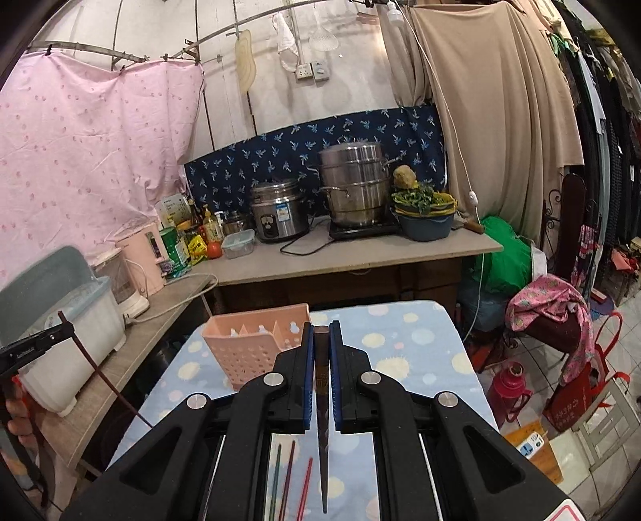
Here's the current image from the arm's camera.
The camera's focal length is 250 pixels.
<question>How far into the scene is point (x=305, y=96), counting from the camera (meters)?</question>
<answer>That's 1.128 m.</answer>
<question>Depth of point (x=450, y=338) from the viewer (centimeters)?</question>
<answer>I'd estimate 44.9 cm.</answer>
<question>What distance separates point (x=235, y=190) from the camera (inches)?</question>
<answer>It's roughly 51.2 in from the lens.</answer>
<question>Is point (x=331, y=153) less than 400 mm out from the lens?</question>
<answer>No</answer>
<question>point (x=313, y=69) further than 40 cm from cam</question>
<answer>Yes</answer>
